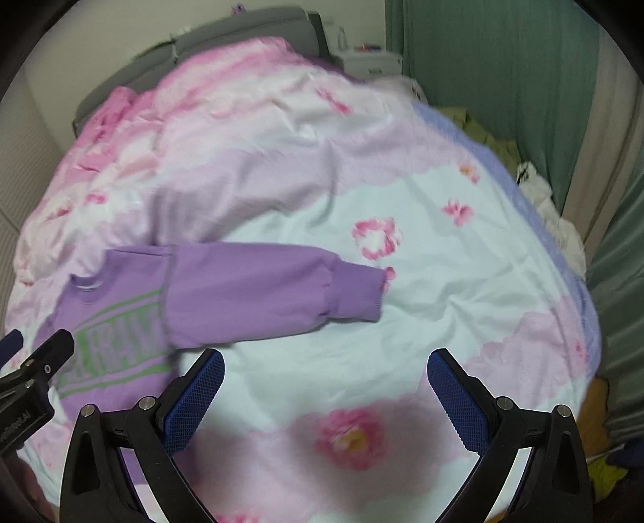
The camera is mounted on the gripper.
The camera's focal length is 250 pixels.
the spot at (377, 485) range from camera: 193 mm.
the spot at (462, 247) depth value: 280 mm.
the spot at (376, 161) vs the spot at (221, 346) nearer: The spot at (221, 346).
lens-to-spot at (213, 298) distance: 276 mm.
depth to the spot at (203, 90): 473 mm.
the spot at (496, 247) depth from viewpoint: 271 mm.
